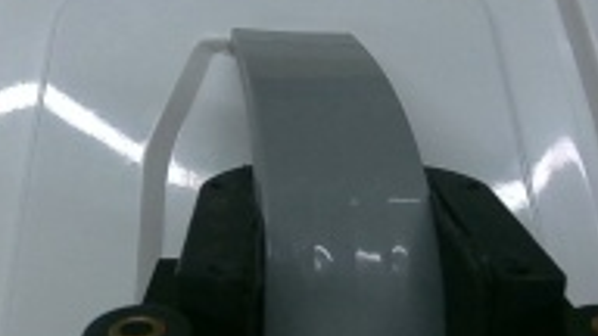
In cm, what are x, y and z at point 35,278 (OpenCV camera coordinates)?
(-5.1, 2.1, 12.9)

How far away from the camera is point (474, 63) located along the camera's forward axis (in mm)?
160

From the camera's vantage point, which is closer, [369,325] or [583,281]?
[369,325]

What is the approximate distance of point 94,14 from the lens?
15.7 centimetres

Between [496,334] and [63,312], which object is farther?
[63,312]

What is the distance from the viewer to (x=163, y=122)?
0.450 ft

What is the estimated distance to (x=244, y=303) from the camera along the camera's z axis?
7.0 cm

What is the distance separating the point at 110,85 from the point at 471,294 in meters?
0.099

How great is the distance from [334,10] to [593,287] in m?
0.083

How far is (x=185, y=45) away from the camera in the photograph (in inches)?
5.94

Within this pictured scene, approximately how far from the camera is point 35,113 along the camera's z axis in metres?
0.146

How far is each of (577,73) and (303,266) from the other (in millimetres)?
111

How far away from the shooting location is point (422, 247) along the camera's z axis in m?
0.079

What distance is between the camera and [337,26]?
0.160 m

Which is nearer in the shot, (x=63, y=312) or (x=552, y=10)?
(x=63, y=312)

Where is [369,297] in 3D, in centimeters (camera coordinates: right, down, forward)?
(0.8, 1.4, 7.6)

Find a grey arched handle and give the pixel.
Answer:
(328,144)
